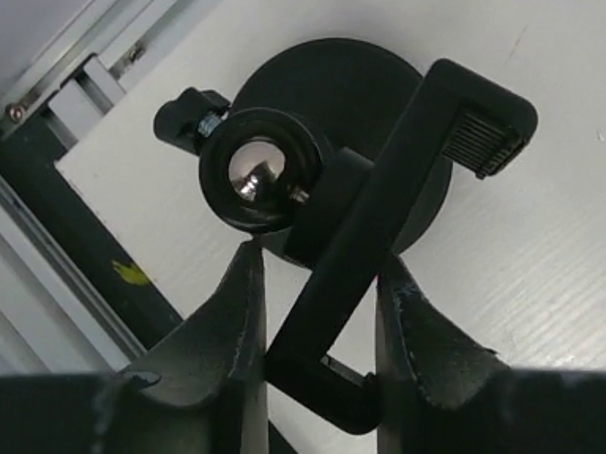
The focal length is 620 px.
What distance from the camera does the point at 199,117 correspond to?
16.0 cm

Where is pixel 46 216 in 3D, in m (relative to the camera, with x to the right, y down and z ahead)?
(-0.147, -0.006, 0.362)

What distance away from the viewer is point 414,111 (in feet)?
0.416

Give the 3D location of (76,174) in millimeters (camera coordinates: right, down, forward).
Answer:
(-122, -29, 341)

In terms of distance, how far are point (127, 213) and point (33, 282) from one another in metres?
0.071

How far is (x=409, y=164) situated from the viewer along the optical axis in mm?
126

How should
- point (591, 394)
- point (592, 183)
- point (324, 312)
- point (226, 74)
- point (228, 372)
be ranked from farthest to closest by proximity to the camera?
point (226, 74) > point (592, 183) > point (324, 312) > point (228, 372) > point (591, 394)

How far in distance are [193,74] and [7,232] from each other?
13.9 cm

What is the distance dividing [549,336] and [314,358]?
0.685 feet

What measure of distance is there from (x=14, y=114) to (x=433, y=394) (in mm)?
368

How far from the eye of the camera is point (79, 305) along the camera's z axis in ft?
1.143

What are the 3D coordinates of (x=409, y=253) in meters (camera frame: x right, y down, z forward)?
(0.053, 0.013, 0.305)

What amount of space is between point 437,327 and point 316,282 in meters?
0.035

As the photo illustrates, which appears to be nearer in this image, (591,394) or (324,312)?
(591,394)

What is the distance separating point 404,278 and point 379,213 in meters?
0.014

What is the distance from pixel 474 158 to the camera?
142mm

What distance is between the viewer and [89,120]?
13.89 inches

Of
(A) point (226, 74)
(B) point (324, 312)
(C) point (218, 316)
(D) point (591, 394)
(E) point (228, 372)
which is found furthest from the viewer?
(A) point (226, 74)

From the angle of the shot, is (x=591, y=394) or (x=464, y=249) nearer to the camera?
(x=591, y=394)

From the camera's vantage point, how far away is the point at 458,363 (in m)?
0.081

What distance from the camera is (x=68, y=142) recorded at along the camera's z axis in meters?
0.359

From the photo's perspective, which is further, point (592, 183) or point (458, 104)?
point (592, 183)

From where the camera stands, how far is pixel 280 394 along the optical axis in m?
0.328
